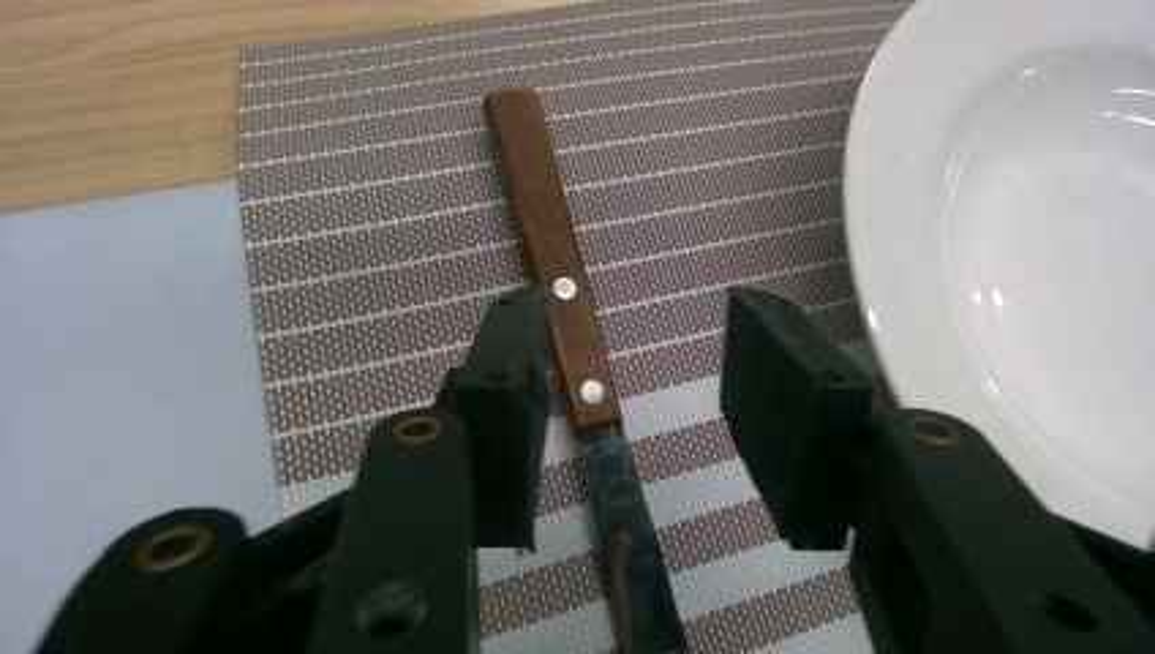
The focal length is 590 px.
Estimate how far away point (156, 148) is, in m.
0.181
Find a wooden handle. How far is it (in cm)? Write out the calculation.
Pixel: (516, 115)
Edges: (507, 90), (598, 430)
Span in the image = sqrt((598 - 507)^2 + (430 - 90)^2) = 352 px
True span: about 10.0 cm
Distance = focal length * true span / span in the image = 590 * 10.0 / 352 = 16.8 cm
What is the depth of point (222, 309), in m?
0.151
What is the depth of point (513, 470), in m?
0.080
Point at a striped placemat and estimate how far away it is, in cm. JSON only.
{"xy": [695, 91], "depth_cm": 19.5}
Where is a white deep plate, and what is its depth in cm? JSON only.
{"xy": [1001, 145], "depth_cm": 18.5}
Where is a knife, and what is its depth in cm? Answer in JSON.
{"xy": [630, 562], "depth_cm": 14.3}
